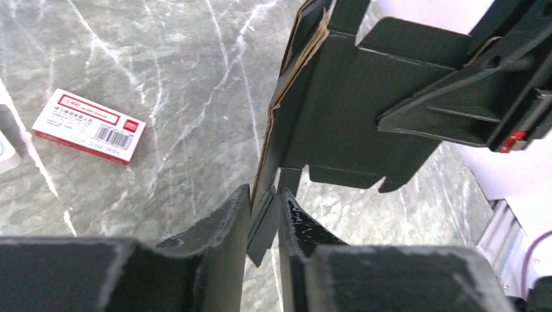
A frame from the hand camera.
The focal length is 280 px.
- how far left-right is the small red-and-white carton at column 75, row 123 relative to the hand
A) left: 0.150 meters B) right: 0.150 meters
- A) left: 0.150 meters
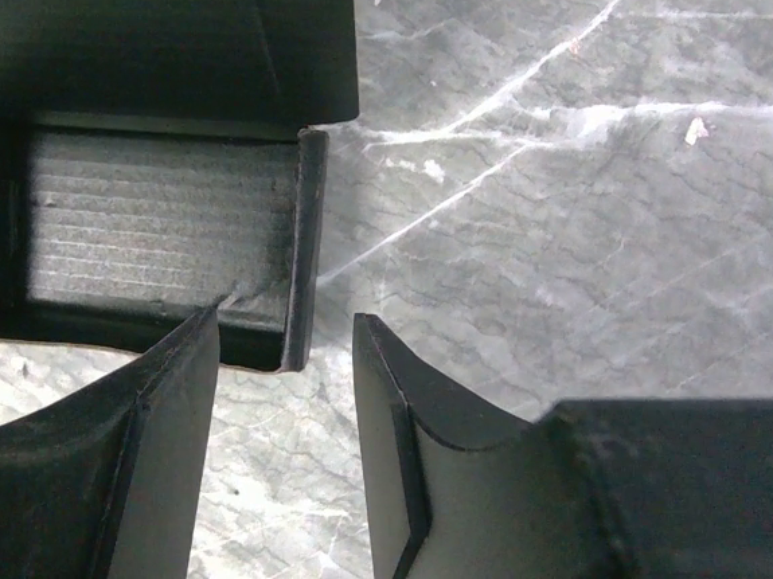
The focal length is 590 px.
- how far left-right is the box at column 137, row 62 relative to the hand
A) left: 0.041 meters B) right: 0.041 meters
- A) left: 0.041 meters
